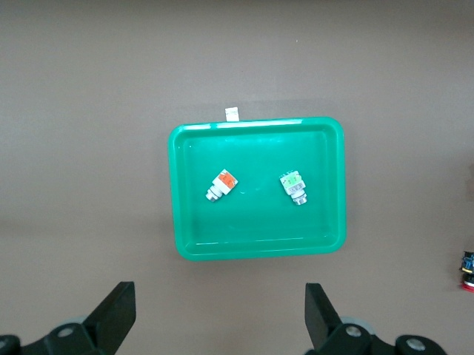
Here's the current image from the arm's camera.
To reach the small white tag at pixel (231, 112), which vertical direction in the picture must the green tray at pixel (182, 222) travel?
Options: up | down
up
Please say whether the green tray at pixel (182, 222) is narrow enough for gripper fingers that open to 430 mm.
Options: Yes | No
Yes
